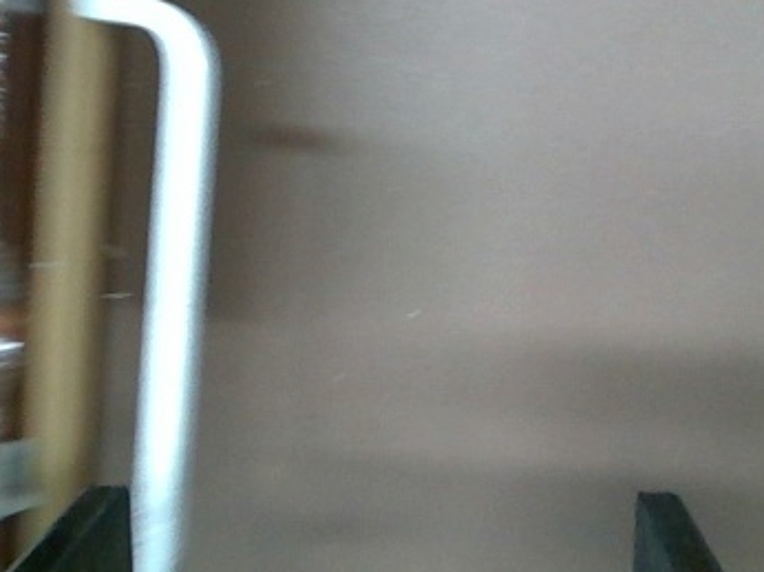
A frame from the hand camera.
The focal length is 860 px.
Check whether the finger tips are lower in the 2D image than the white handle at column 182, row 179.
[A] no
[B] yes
[B]
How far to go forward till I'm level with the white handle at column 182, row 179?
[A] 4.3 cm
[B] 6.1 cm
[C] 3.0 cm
[B]
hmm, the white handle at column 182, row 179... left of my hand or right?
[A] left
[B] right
[A]
